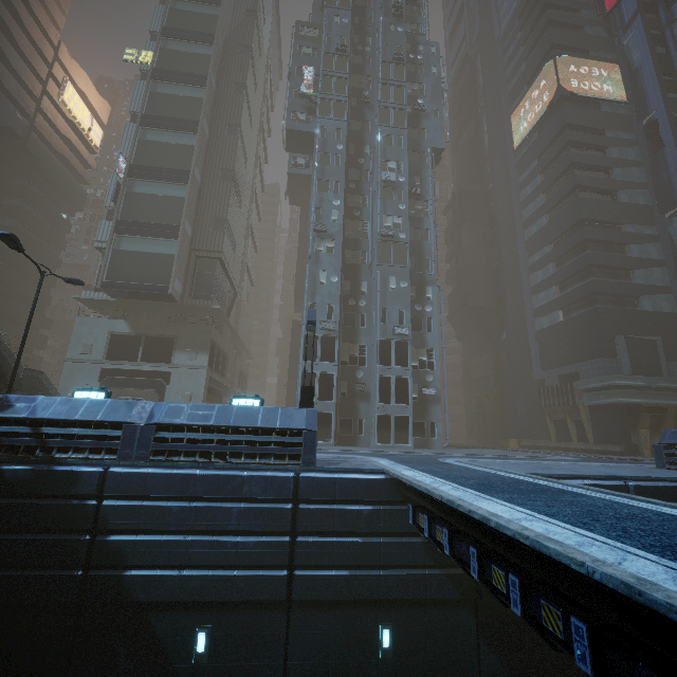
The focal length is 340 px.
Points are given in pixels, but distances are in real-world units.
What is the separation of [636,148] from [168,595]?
55.2m

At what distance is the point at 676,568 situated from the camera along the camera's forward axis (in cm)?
353

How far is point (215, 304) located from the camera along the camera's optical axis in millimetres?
32406

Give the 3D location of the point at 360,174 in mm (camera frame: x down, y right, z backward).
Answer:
(-16173, 2132, -33281)

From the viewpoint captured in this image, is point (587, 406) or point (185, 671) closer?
point (185, 671)

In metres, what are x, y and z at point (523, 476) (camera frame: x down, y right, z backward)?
(4.70, 6.28, -11.52)

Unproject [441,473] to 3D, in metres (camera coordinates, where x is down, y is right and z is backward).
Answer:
(4.47, 3.42, -11.22)

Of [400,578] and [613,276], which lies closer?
[400,578]

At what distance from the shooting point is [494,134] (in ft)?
158

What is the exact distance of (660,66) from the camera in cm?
3741

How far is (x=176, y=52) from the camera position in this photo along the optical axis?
36.3m

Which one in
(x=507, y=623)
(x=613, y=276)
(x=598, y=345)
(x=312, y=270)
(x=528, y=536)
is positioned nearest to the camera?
(x=528, y=536)

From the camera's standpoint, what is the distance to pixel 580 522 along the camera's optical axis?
5355mm

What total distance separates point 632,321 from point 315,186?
105ft

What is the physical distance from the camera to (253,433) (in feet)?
39.1

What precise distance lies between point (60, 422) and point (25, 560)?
389cm

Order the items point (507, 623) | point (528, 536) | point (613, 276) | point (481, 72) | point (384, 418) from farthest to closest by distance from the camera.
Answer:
point (481, 72) → point (613, 276) → point (384, 418) → point (507, 623) → point (528, 536)

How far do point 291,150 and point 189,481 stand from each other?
117 ft

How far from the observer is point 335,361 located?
2673 cm

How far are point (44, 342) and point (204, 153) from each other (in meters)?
36.0

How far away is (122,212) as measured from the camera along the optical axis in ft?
102

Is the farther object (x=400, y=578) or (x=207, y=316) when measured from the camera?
(x=207, y=316)

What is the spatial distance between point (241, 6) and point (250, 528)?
58.1 metres
